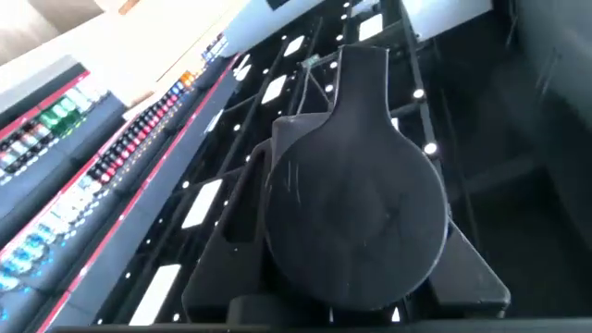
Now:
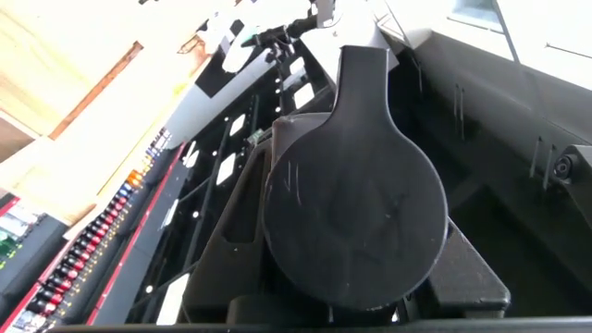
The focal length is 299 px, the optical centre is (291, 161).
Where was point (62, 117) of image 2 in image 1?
out of view
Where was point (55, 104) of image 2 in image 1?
out of view
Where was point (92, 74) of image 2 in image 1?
out of view
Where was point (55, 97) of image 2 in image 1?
out of view
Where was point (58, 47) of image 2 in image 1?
out of view
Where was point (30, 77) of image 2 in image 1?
out of view
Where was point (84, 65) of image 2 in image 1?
out of view
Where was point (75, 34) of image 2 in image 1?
out of view
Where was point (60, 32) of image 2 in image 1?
out of view
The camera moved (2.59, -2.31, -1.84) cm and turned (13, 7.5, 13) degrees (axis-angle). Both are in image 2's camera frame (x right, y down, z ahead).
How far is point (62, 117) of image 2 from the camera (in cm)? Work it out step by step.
Same point in image 1: out of view, so can't triangulate
Estimated depth ≈ 61.4 cm
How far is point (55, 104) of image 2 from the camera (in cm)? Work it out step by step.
Same point in image 1: out of view, so can't triangulate
Estimated depth ≈ 60.0 cm
